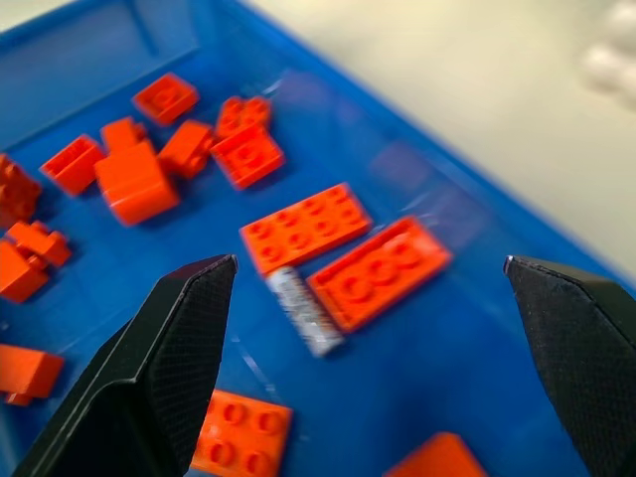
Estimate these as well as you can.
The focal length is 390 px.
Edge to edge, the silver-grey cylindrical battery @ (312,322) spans 1.4 centimeters.
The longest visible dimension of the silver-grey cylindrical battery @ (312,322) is 4.6 centimeters.
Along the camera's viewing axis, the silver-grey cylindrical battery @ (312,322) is 17.5 centimeters out.
